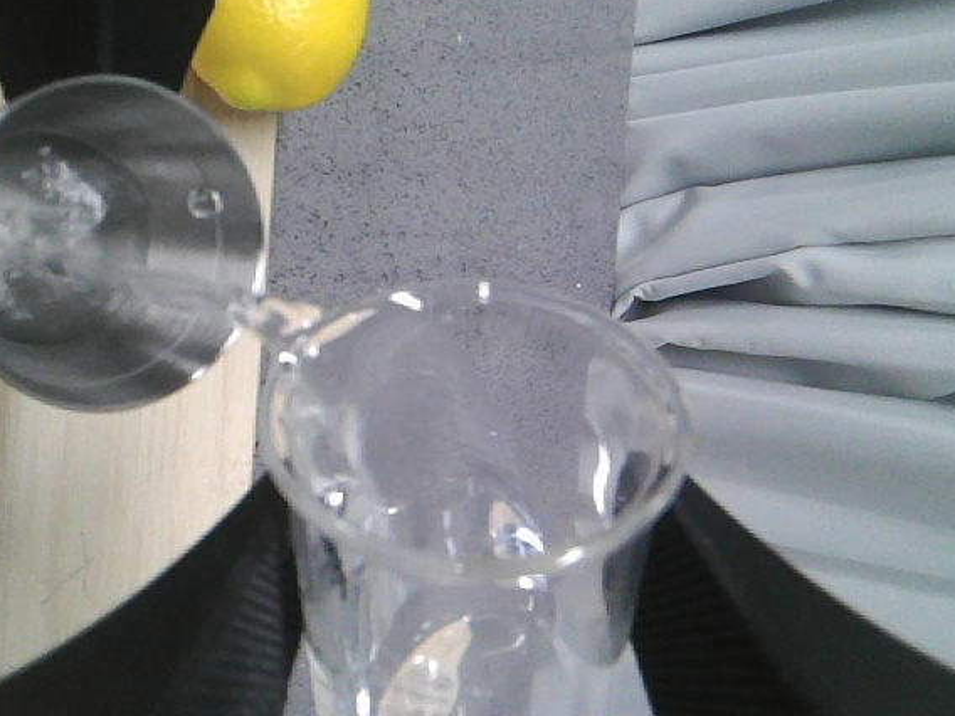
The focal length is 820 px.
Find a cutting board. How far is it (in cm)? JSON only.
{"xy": [61, 510], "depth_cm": 28.0}
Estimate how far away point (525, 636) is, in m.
0.124
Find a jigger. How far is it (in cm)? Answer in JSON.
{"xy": [98, 187], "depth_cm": 12.8}
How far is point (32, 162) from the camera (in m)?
0.118
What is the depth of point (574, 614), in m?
0.112
